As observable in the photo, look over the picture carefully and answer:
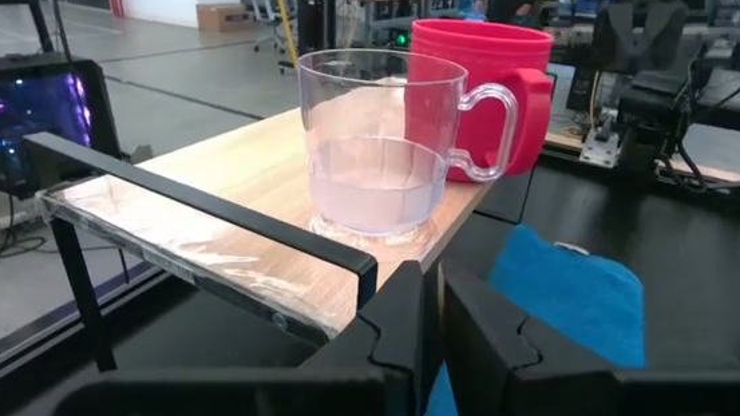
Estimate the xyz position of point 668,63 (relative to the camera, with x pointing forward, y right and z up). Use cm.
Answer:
(38.8, 27.9, 13.5)

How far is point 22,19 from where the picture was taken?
2321mm

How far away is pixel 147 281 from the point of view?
385 millimetres

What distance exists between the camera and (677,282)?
0.434 m

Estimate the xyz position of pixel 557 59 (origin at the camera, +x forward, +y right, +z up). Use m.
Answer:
(0.449, 0.199, 0.158)

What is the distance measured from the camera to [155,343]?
0.349 m

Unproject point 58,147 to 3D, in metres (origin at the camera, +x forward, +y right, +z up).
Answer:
(0.215, -0.151, 0.029)

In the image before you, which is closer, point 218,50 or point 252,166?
point 252,166

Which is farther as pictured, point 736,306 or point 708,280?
point 708,280

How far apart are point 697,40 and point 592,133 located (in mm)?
405

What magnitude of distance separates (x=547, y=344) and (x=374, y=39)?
546.8 cm

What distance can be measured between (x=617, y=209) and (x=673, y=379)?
62.1cm

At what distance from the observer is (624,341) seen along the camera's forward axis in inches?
13.86

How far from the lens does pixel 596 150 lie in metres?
0.717

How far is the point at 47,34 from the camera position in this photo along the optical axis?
226.3 centimetres

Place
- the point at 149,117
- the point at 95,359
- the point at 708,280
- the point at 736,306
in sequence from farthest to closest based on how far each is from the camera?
the point at 149,117
the point at 708,280
the point at 736,306
the point at 95,359

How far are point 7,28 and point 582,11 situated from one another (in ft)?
9.394

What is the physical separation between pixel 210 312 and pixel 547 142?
62.7 cm

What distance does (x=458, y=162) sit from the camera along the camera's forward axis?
7.90 inches

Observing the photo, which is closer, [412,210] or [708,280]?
[412,210]

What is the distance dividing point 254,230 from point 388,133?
62 mm

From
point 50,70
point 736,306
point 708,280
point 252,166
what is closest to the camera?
point 252,166

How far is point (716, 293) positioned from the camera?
421 mm
